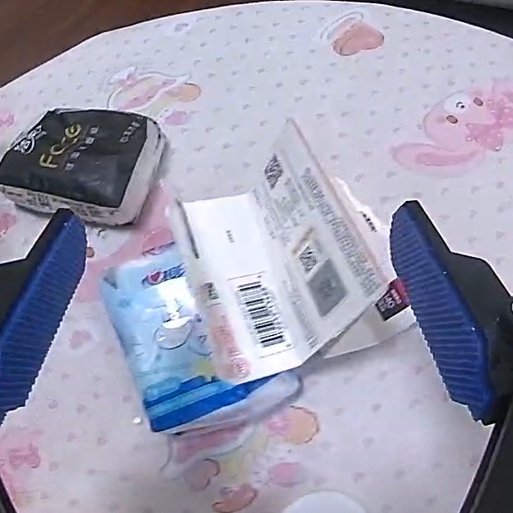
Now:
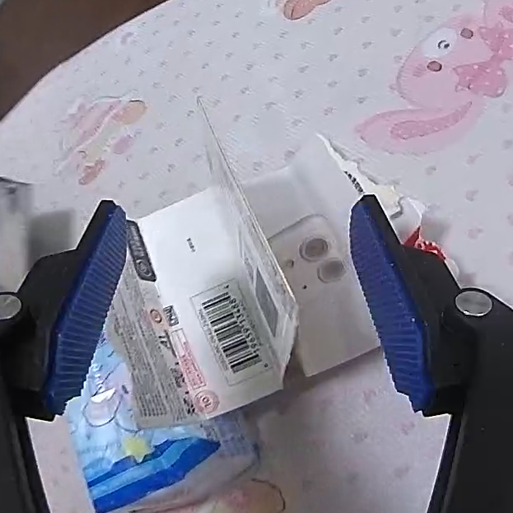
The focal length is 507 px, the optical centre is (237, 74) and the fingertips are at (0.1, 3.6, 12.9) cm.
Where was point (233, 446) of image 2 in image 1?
[280, 379]
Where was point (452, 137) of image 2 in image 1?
[461, 171]
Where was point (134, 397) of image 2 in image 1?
[205, 327]
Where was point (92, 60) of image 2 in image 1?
[143, 37]
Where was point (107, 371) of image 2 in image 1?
[179, 304]
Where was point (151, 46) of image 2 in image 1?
[208, 41]
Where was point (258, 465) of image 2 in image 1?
[299, 395]
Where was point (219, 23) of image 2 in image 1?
[275, 39]
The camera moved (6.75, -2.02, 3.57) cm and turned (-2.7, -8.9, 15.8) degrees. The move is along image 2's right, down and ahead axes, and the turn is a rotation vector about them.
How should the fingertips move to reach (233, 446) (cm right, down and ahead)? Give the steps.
Same point in image 1: (280, 379)
Lens distortion: too large to triangulate
Depth ≈ 11.3 cm
Right of the camera ≈ -0.1 cm
Down from the camera ≈ 10.3 cm
Offset = (right, down, depth) - fingertips = (-0.1, 10.3, 11.3) - (0.1, 3.6, 12.9) = (-0.2, 6.7, -1.6) cm
Between the fingers? no
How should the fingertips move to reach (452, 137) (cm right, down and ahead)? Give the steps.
Same point in image 1: (461, 171)
Lens distortion: too large to triangulate
Depth ≈ 15.6 cm
Right of the camera ≈ 7.1 cm
Down from the camera ≈ 2.1 cm
Offset = (right, down, depth) - fingertips = (7.1, 2.1, 15.6) - (0.1, 3.6, 12.9) = (7.0, -1.5, 2.7) cm
Between the fingers? no
